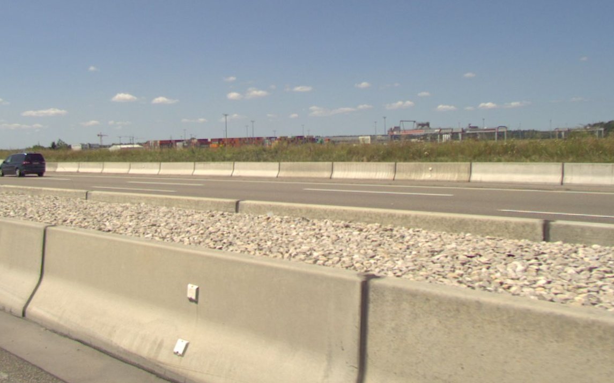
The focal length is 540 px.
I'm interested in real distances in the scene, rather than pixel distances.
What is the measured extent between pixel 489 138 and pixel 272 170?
37.1ft

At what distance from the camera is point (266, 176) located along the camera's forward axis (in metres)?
30.0

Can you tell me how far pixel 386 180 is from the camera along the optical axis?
2572 centimetres

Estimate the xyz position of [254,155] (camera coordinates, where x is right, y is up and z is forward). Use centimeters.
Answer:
(-351, 235, 3516)

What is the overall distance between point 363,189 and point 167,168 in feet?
59.8

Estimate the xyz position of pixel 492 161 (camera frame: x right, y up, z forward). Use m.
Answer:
(8.59, 1.44, 25.88)

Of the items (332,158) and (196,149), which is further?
(196,149)

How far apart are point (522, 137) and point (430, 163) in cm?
512

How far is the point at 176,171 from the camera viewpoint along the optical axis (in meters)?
34.9

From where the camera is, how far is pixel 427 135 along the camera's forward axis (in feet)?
96.4

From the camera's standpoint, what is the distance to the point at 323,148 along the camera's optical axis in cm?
3238

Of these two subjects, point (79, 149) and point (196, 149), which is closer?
point (196, 149)

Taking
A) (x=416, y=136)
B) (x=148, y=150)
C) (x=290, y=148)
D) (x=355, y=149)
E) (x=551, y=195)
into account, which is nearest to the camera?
(x=551, y=195)

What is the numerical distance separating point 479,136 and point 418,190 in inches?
313

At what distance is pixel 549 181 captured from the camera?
2168cm

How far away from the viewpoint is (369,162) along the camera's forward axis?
98.0 ft

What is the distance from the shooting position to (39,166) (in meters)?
34.5

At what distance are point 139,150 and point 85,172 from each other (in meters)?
4.62

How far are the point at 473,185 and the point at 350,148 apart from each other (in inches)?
382

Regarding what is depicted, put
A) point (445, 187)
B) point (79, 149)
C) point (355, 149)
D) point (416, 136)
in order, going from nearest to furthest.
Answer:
point (445, 187) < point (416, 136) < point (355, 149) < point (79, 149)

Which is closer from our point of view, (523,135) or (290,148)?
(523,135)

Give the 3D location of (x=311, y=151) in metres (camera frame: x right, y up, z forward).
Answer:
(0.24, 2.40, 32.74)

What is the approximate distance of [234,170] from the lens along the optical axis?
31662 mm
